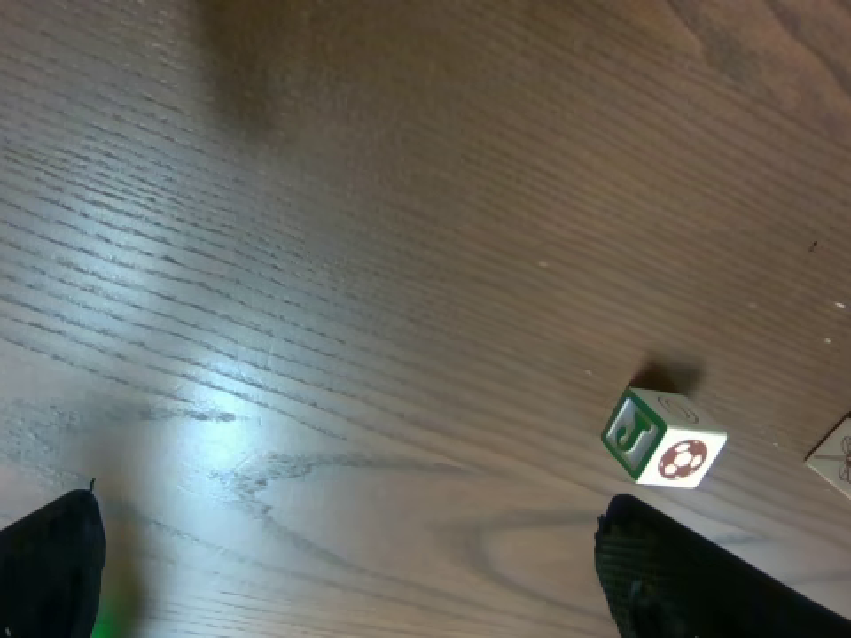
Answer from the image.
> Along the tool's pointing axis, how far past the tip is the soccer-ball block at 663,440?
Approximately 0.111 m
> So is the soccer-ball block at 663,440 left of the fingers, or right of them?
Right
